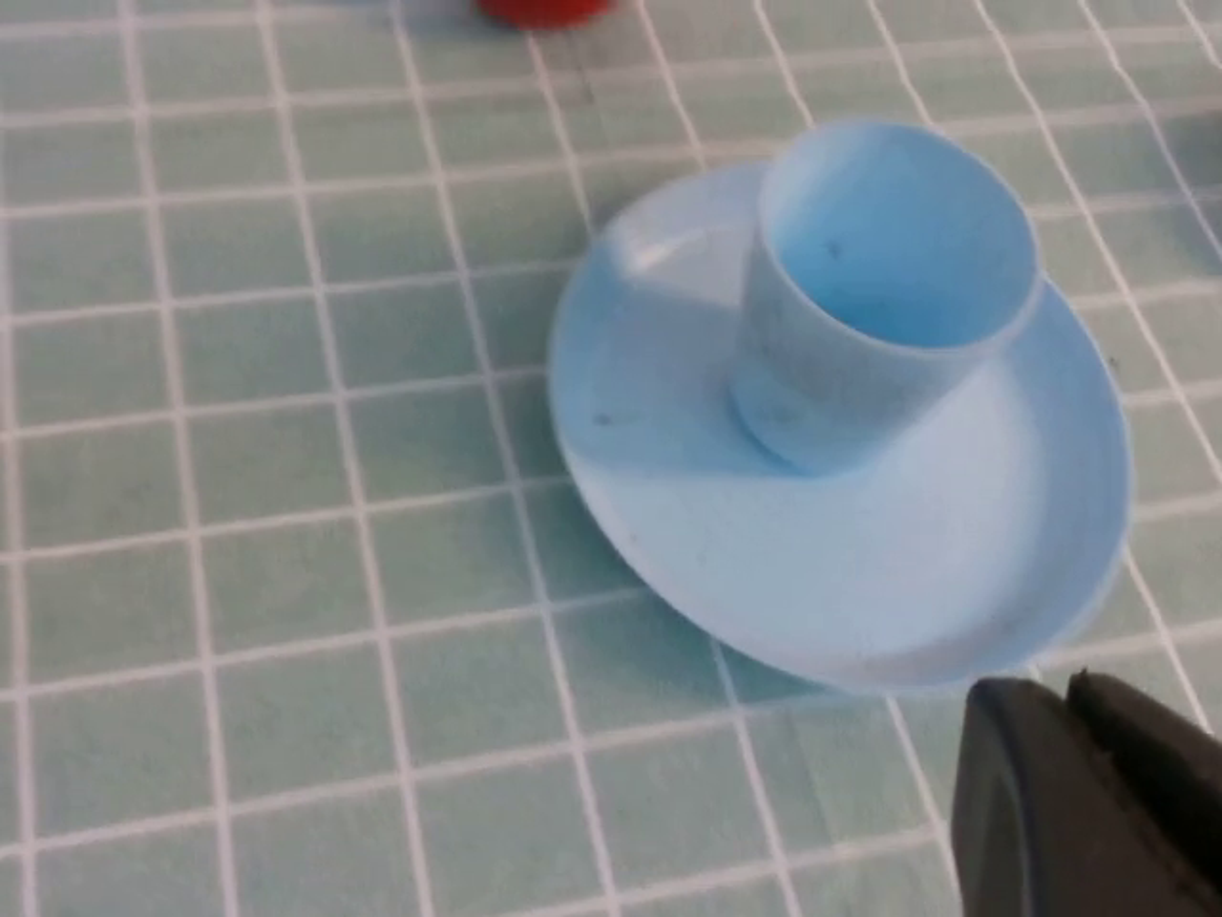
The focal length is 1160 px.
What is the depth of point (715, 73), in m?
0.440
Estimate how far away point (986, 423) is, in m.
0.384
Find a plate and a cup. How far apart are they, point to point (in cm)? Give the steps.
Plate: at (953, 556), depth ≈ 35.9 cm
Cup: at (877, 287), depth ≈ 36.3 cm
Gap in the image plane ≈ 8.7 cm
Depth gap = 36.3 - 35.9 = 0.4 cm
Straight-line distance = sqrt(gap in the image plane^2 + depth gap^2) = sqrt(8.7^2 + 0.4^2) = 8.7 cm
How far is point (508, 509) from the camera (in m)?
0.348
